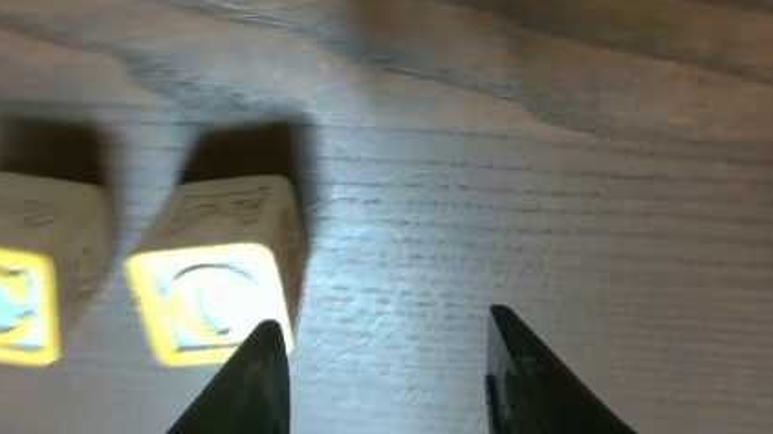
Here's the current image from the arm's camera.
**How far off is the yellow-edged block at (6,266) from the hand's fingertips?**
about 7.9 centimeters

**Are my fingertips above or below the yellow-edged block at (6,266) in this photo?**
below

